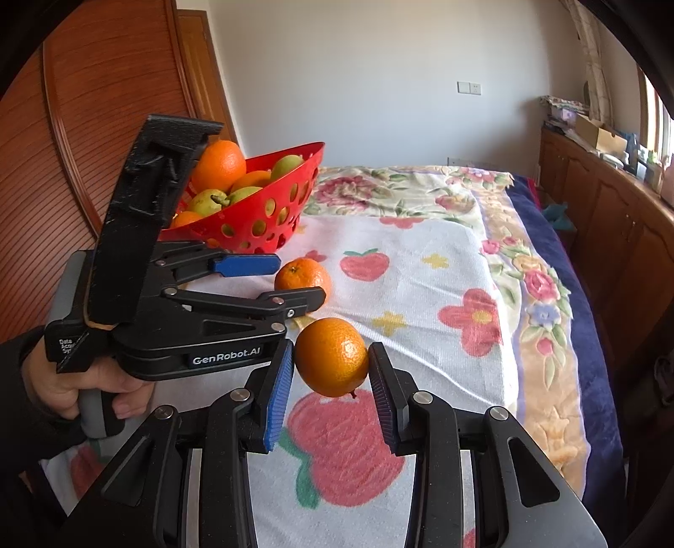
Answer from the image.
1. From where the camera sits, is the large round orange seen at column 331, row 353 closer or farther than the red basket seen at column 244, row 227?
Closer.
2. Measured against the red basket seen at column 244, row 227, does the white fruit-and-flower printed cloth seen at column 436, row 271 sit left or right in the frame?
Right.
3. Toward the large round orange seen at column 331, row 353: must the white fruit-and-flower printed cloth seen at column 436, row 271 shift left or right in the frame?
Left.
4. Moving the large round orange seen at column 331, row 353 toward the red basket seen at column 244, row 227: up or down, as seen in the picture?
Up.
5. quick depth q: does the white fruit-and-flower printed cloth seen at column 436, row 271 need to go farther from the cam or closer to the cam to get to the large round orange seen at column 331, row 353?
Closer.
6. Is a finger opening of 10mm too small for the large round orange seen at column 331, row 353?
Yes.
